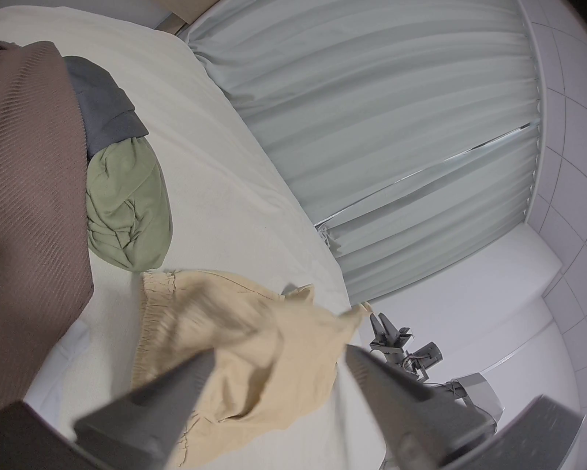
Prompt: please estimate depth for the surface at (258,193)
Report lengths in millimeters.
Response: 559 mm

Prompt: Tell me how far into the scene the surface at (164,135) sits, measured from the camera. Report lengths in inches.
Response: 9.9 in

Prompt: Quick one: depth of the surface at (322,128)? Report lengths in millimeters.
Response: 999 mm

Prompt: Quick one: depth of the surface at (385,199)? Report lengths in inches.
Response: 51.4 in

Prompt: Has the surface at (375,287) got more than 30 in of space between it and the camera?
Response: yep

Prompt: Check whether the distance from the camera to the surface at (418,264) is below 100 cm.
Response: nope

